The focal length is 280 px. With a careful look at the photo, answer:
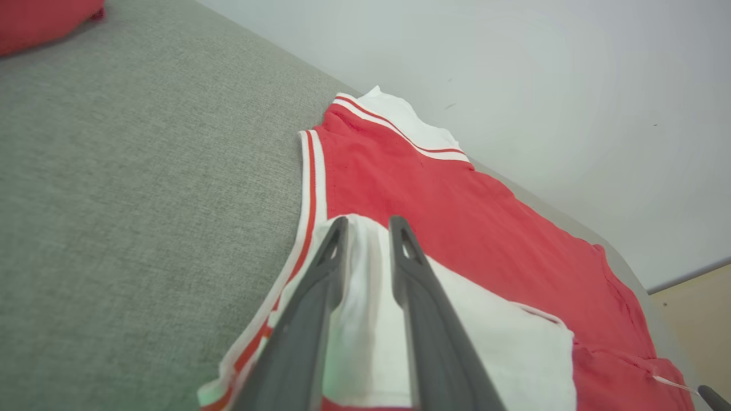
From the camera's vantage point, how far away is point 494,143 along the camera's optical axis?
52.8cm

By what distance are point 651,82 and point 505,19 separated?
11.81 inches

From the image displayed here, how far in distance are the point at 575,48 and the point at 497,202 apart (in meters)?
0.33

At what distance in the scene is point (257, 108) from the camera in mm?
183

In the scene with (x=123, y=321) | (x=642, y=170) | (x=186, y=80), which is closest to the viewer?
(x=123, y=321)

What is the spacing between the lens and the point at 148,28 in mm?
173

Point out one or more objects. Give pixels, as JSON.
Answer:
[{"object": "white cloth", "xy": [366, 319]}]

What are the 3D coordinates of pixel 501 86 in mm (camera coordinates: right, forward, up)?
(223, 451, 222)

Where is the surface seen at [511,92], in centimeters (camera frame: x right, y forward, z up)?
(24.4, 45.8, 21.5)

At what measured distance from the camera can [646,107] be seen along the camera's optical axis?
47.5 cm

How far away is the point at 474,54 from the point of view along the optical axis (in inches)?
16.40

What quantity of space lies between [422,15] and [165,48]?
1.132ft

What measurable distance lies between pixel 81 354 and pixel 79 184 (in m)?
0.07

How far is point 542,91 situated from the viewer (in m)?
0.46

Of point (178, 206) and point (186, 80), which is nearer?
point (178, 206)

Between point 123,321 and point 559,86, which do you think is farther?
point 559,86

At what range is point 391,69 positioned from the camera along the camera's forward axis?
43.0cm

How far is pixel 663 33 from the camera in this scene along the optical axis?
388 mm
